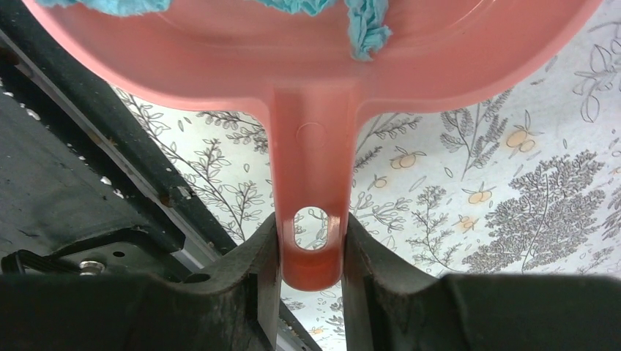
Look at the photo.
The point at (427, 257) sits 9.9 inches from the camera.
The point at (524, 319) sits 1.2 inches from the camera.
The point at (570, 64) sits 5.6 inches from the camera.
